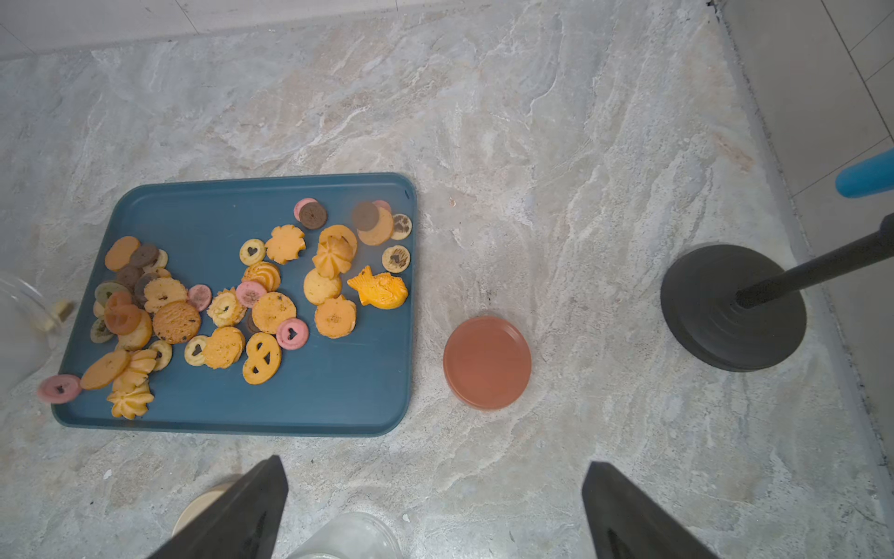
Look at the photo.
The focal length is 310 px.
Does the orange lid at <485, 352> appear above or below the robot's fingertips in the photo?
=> above
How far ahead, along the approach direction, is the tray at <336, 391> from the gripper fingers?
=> roughly 17.9 cm
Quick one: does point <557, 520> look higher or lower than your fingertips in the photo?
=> lower
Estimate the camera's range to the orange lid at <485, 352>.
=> roughly 29.9 cm
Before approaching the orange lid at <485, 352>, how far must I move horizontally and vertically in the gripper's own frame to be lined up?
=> 4.8 cm to the right / 9.1 cm down
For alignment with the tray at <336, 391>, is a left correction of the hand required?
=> yes
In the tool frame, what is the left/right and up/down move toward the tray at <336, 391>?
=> 9.9 cm to the left / 13.2 cm down
